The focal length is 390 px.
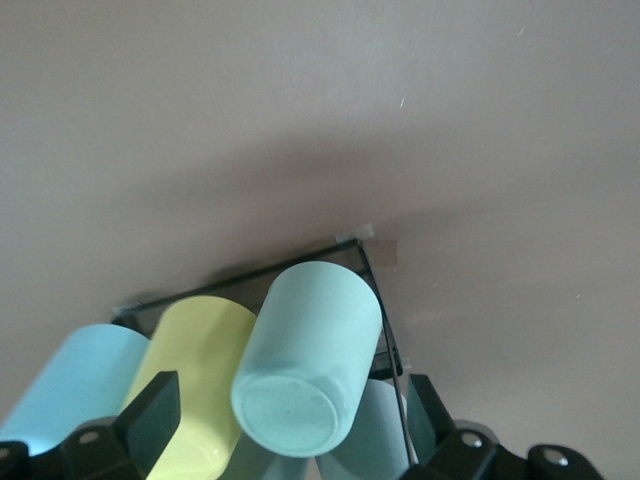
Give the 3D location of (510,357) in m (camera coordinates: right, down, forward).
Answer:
(0.169, 0.104, 0.345)

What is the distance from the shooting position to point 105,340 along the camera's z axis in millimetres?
242

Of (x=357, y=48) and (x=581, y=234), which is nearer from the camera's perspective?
(x=357, y=48)

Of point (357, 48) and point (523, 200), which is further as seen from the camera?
point (523, 200)

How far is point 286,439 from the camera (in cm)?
18.1

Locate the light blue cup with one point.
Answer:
(75, 386)

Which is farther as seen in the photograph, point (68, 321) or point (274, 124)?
point (68, 321)

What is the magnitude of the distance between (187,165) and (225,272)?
0.09m

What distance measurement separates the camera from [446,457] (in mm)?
98

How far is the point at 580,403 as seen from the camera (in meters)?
0.36

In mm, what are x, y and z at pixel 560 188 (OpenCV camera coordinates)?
(182, -41, 293)

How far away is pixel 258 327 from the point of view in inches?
7.84

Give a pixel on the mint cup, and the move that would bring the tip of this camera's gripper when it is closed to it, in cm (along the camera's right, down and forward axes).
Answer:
(311, 356), offset (0.6, -0.8, 1.0)

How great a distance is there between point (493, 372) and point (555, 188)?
0.17 meters

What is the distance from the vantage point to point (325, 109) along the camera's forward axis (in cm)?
28.0

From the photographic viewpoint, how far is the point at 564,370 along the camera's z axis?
0.35m

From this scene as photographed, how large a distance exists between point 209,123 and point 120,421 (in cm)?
22.2

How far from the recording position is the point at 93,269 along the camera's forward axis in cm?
32.8
